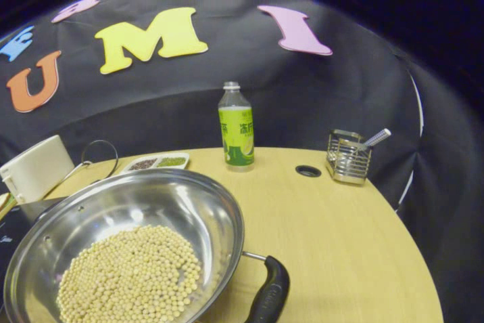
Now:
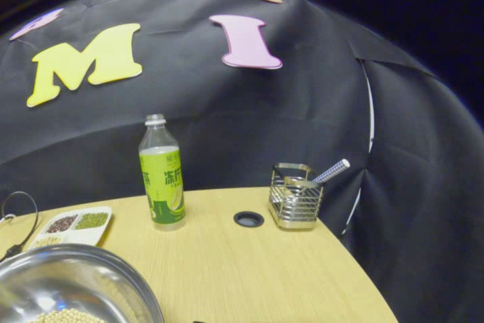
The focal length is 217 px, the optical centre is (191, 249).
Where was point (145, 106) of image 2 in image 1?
[214, 77]
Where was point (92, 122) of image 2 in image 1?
[167, 86]
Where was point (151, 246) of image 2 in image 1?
[225, 183]
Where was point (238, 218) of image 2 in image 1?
[299, 169]
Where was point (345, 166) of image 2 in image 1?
[387, 133]
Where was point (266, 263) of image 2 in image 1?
[320, 202]
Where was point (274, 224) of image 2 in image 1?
[329, 177]
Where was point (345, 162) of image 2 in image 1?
[386, 131]
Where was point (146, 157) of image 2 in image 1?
[224, 112]
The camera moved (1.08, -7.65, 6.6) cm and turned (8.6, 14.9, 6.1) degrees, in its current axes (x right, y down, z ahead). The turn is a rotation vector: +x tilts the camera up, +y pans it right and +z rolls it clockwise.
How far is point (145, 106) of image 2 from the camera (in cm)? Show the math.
Match in image 1: (214, 77)
Lens distortion: too large to triangulate
Estimated depth ≈ 44.4 cm
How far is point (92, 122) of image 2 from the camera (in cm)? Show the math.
Match in image 1: (167, 86)
Lens distortion: too large to triangulate
Estimated depth ≈ 45.0 cm
